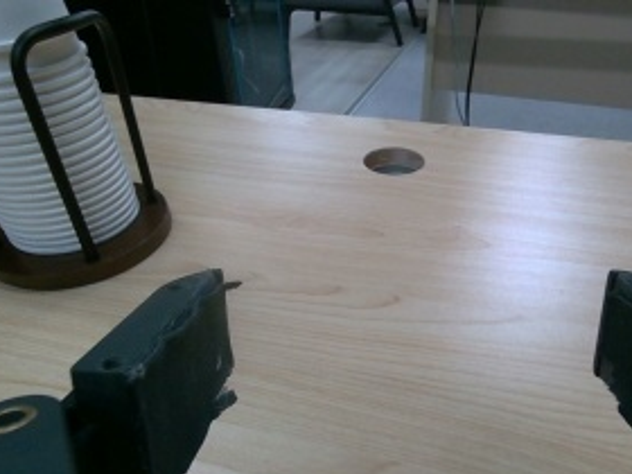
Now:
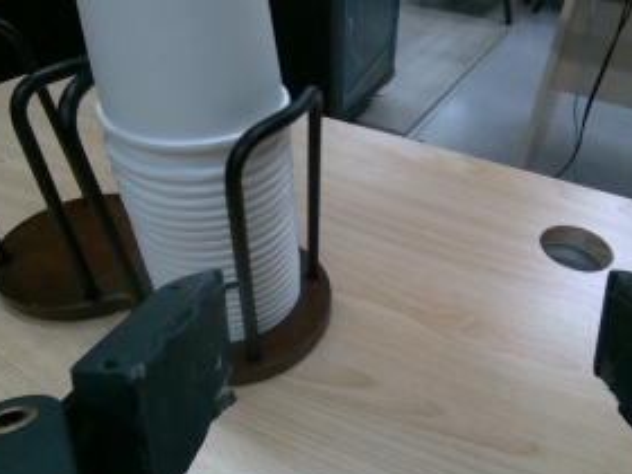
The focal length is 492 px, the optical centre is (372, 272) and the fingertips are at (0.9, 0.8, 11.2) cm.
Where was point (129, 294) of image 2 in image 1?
out of view
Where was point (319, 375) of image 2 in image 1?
[158, 270]
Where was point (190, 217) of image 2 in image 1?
out of view
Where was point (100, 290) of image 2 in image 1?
out of view
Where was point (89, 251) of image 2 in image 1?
out of view
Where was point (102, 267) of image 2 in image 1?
out of view
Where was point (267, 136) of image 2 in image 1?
[45, 37]
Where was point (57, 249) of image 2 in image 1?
out of view
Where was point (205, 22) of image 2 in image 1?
out of view
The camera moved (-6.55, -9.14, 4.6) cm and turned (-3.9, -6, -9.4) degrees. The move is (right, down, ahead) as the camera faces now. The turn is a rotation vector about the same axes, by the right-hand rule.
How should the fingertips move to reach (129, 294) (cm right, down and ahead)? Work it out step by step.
In image 1: out of view, so can't triangulate
Depth by eye ≈ 26.8 cm
Right of the camera = (x - centre x) · depth / focal length = (129 - 372) · 26.8 / 492 = -13.2 cm
Down from the camera = (y - centre y) · depth / focal length = (294 - 272) · 26.8 / 492 = 1.2 cm
Offset = (right, down, depth) - fingertips = (-13.2, 1.2, 26.8) - (0.9, 0.8, 11.2) = (-14.1, 0.4, 15.6) cm
Between the fingers? no
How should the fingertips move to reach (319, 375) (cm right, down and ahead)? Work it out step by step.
In image 1: (158, 270)
Lens distortion: small
Without the rotation = (158, 270) rotated by (3.9, 6, 9.4) degrees = (221, 208)
Shift in y = 208 - 375 = -167 px
Pixels from centre = 208 - 272 = -64 px
Depth = (focal length · move down - pixels from centre · move ahead) / shift = (492 · (-9.14) - (-64) · 4.6) / (-167) = (-4496.88 - (-294.4)) / (-167) = -4202.48 / (-167) = 25.2 cm
Right of the camera = (x - centre x) · depth / focal length = (319 - 372) · 25.2 / 492 = -2.7 cm
Down from the camera = (y - centre y) · depth / focal length = (375 - 272) · 25.2 / 492 = 5.3 cm
Offset = (right, down, depth) - fingertips = (-2.7, 5.3, 25.2) - (0.9, 0.8, 11.2) = (-3.6, 4.5, 14.0) cm
Between the fingers? no
